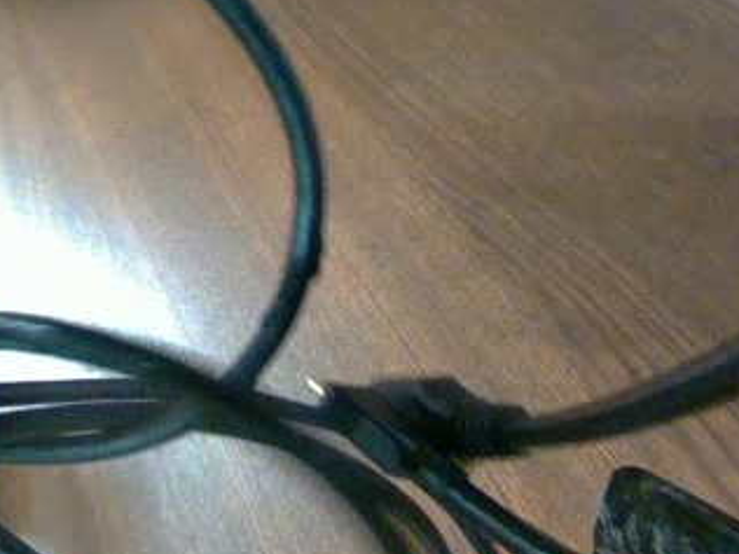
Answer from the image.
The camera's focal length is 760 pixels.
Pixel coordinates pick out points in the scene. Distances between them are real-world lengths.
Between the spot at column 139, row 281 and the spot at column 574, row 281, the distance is 25 cm.
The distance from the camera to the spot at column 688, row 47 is 44 cm.
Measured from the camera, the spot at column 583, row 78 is 45 cm away.
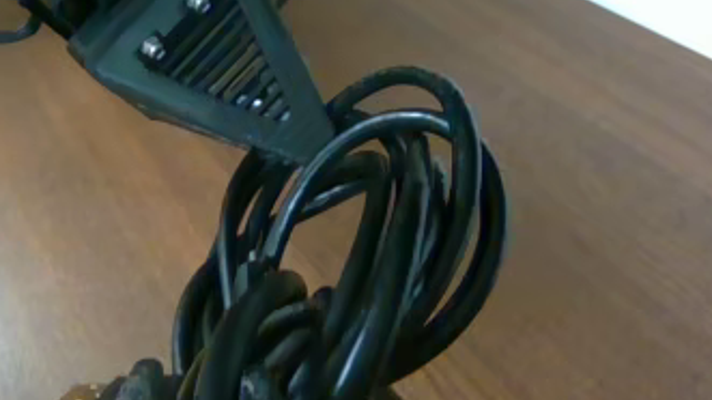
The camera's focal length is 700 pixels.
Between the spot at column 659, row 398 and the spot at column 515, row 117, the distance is 26 cm.
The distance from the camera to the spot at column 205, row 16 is 22 cm.
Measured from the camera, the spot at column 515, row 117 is 63 cm away.
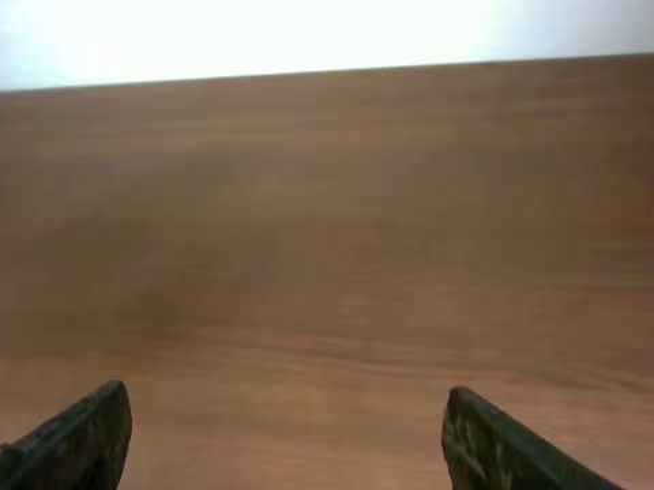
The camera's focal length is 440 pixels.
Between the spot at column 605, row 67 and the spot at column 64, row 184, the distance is 70 cm.
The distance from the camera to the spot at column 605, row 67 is 58 cm.
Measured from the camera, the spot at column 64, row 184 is 54 cm away.
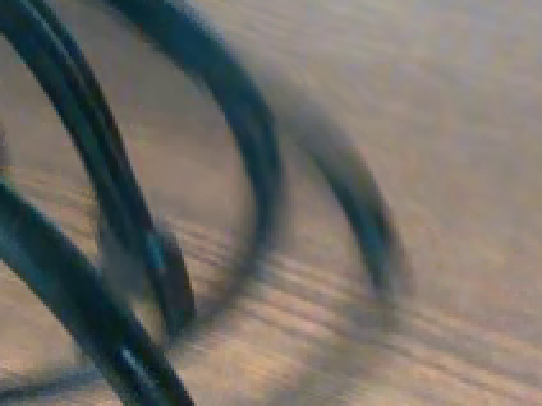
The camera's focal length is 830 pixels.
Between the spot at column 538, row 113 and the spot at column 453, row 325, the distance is 14 cm.
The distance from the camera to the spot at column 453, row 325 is 40 cm.
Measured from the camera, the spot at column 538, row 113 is 46 cm away.
